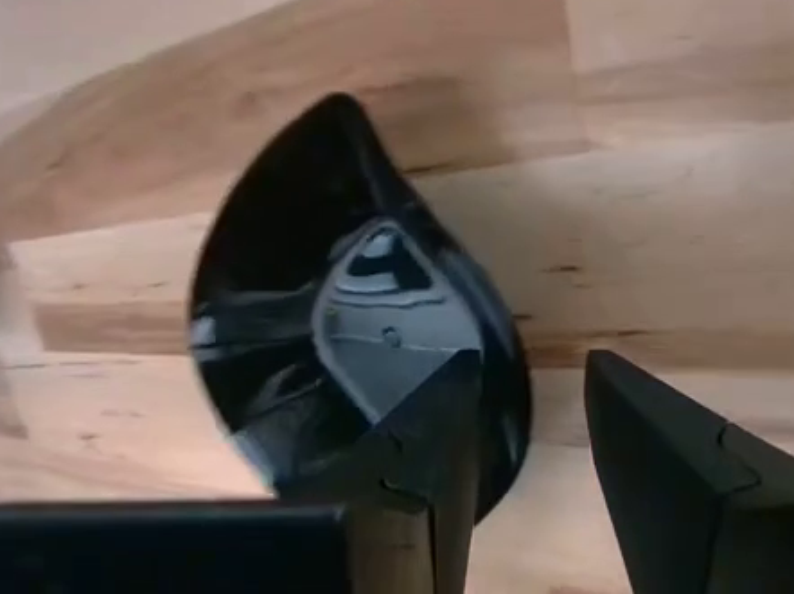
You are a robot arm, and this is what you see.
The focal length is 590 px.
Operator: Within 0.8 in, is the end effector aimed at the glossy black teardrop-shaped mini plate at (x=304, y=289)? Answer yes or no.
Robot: No
